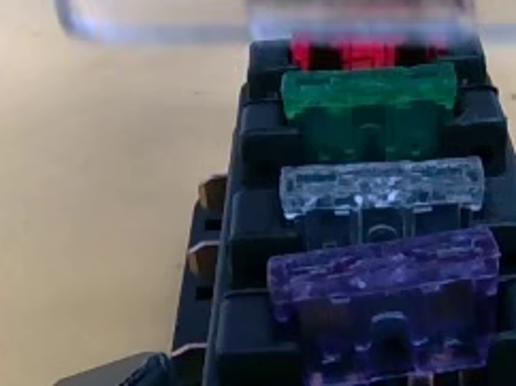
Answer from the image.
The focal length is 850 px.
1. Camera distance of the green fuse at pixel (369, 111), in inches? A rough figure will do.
The estimated depth of the green fuse at pixel (369, 111) from the camera is 4 in.
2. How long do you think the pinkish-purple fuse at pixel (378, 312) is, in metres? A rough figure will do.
The length of the pinkish-purple fuse at pixel (378, 312) is about 0.02 m.
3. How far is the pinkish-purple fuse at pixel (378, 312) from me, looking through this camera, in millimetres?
The depth of the pinkish-purple fuse at pixel (378, 312) is 82 mm.
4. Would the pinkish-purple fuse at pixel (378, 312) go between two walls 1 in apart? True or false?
true
